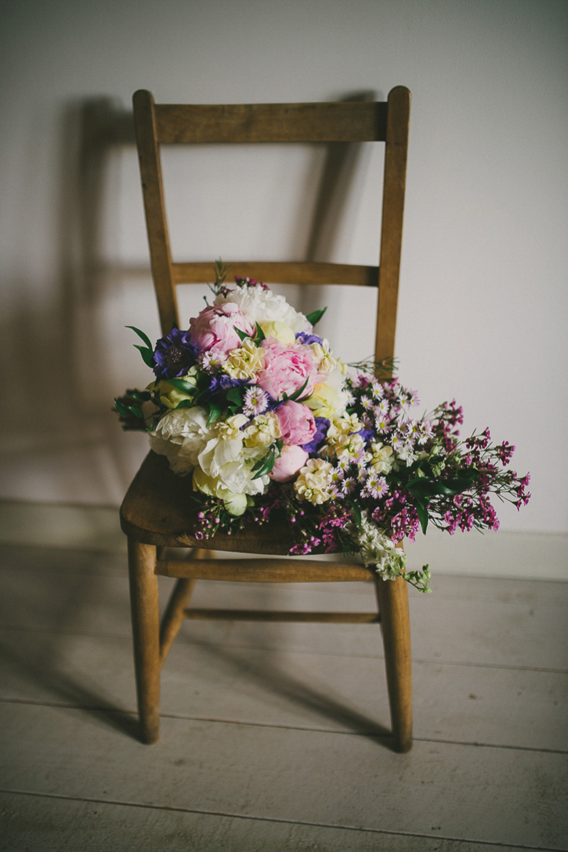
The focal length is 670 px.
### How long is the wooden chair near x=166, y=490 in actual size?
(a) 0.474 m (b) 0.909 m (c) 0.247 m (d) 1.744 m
b

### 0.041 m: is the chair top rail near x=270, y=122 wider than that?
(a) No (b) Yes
b

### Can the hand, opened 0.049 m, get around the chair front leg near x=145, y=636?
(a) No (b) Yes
b

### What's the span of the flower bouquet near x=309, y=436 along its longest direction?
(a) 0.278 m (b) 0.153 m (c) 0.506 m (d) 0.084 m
c

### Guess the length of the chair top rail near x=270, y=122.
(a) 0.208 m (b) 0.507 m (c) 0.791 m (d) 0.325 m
d

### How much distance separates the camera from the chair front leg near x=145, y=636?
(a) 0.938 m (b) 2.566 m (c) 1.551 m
a

